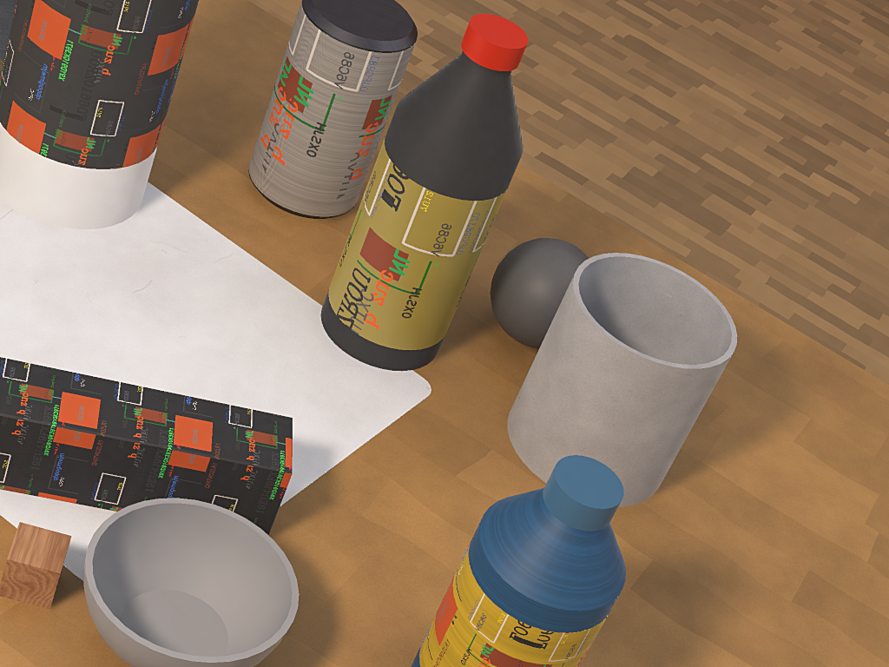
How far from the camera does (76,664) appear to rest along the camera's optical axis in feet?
2.498

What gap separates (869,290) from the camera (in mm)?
2784

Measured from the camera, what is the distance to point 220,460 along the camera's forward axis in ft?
2.682

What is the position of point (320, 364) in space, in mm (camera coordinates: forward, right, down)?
(962, -64, 16)

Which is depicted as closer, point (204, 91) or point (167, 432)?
point (167, 432)

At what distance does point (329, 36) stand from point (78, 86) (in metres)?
0.141

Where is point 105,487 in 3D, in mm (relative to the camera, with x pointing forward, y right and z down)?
(824, -151, 69)

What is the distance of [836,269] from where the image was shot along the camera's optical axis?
9.184ft

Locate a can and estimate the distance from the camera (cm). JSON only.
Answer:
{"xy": [331, 104], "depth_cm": 100.8}

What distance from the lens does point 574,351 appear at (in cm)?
91.2

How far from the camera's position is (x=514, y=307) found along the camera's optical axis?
3.283ft

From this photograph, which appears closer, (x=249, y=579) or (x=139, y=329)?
(x=249, y=579)

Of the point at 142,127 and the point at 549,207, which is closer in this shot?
the point at 142,127

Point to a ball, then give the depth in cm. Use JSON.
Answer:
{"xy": [533, 287], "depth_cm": 99.4}

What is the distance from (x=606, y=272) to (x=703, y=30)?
7.940 ft

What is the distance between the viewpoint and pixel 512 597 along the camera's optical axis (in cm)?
74.4

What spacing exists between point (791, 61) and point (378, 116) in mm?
2410

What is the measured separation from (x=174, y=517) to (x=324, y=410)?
0.152m

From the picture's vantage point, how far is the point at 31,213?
97.4cm
